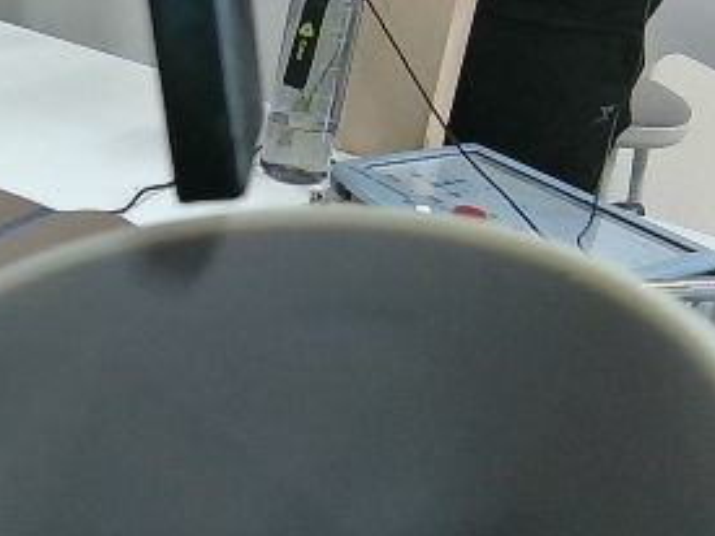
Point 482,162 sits 122.4 centimetres from the camera.
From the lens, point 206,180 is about 14.2 centimetres away.
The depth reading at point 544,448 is 14.0 centimetres.
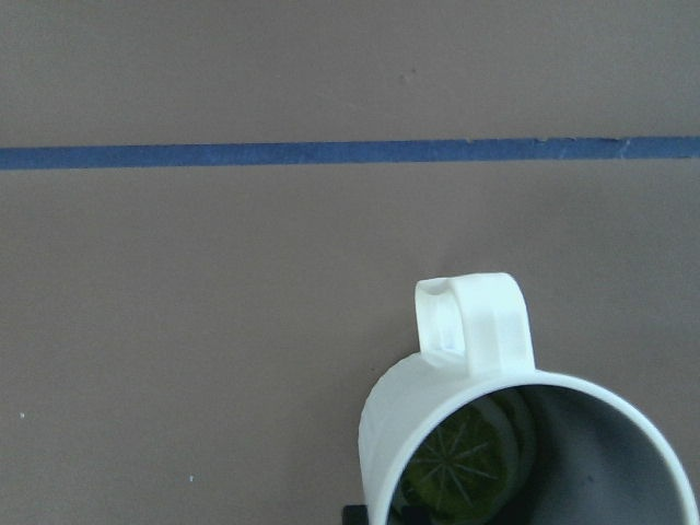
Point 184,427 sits 22.1 centimetres from the camera.
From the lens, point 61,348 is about 22.2 centimetres away.
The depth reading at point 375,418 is 20.4 centimetres.
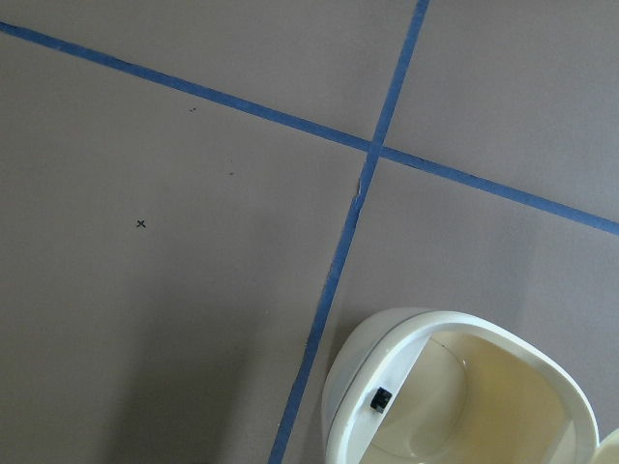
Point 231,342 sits 37.1 centimetres from the camera.
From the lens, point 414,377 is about 36.9 centimetres away.
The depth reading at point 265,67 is 39.6 centimetres.
